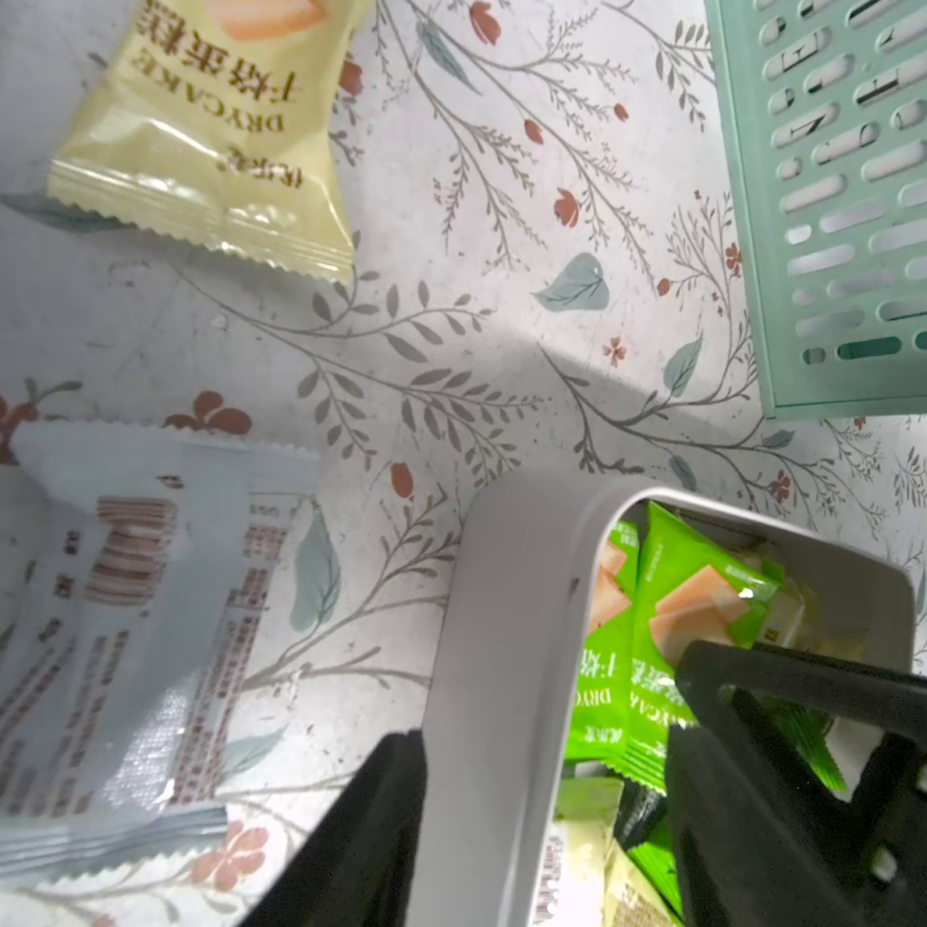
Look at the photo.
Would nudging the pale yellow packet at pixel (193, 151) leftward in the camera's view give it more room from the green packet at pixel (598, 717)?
Yes.
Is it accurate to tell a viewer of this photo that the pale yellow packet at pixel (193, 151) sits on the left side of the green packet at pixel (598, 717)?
Yes.
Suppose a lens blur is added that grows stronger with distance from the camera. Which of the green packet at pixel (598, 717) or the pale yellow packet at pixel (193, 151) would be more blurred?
The green packet.
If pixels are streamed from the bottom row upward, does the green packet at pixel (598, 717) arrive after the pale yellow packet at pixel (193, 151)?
No.
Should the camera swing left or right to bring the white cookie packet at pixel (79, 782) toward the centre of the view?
Left.
